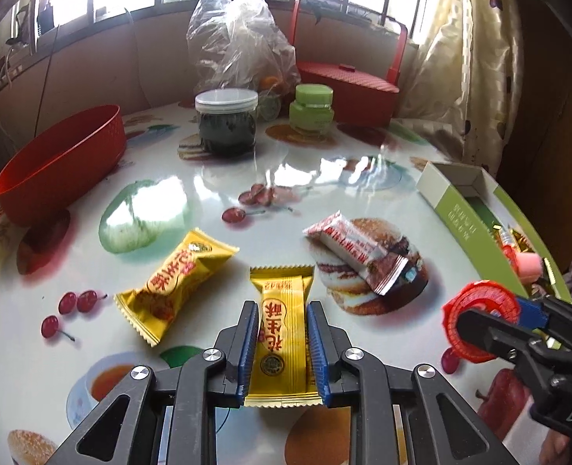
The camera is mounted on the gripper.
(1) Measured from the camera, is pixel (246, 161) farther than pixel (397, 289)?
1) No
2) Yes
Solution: 2
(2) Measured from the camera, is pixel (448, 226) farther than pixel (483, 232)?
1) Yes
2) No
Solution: 1
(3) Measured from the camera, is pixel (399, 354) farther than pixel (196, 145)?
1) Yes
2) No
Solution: 2
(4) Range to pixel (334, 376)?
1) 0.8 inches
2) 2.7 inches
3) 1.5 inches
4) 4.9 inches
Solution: 2
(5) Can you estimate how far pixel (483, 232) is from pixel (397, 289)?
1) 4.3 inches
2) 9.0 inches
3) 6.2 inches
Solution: 1
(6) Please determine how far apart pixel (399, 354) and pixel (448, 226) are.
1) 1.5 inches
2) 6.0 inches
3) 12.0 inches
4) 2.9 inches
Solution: 2
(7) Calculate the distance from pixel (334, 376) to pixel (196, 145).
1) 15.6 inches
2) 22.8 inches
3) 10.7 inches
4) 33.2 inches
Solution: 3
